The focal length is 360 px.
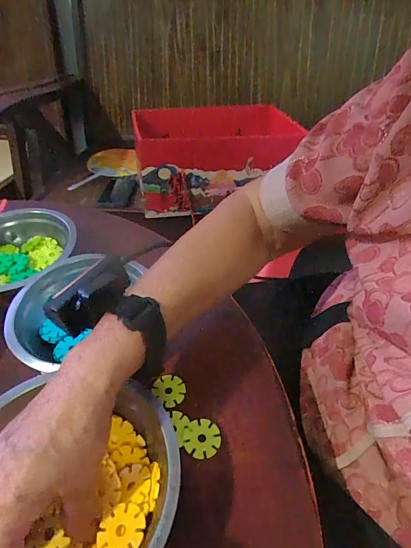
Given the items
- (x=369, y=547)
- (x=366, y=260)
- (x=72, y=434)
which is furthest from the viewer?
(x=369, y=547)

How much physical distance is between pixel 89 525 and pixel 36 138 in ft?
3.091

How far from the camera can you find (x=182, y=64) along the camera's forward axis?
124.2 centimetres

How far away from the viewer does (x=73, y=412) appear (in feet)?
0.734

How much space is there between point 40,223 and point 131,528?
37.1 centimetres

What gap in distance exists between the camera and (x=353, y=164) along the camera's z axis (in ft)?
0.830

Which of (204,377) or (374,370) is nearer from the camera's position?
(374,370)

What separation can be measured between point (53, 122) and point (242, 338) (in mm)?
951

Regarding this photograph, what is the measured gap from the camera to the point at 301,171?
0.281 m

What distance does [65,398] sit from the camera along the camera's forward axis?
0.229 m

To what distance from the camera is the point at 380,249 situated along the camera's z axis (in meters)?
0.271

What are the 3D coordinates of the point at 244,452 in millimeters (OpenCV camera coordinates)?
(32, 147, 296)

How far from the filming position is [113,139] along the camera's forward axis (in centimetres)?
127.5

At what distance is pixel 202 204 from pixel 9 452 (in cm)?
68.7

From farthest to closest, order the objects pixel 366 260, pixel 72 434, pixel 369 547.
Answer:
pixel 369 547 > pixel 366 260 > pixel 72 434

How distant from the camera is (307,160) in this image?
0.279 meters

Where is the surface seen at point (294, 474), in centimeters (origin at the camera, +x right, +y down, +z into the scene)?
(7.0, 15.9, 28.4)

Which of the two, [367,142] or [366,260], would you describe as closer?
[367,142]

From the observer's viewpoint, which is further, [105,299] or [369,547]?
[369,547]

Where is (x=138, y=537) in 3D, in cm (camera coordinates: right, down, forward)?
(-4.3, 17.0, 23.0)

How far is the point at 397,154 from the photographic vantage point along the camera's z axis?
22.7 cm

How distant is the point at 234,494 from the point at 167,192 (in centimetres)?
64.0

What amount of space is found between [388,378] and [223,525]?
0.521 feet
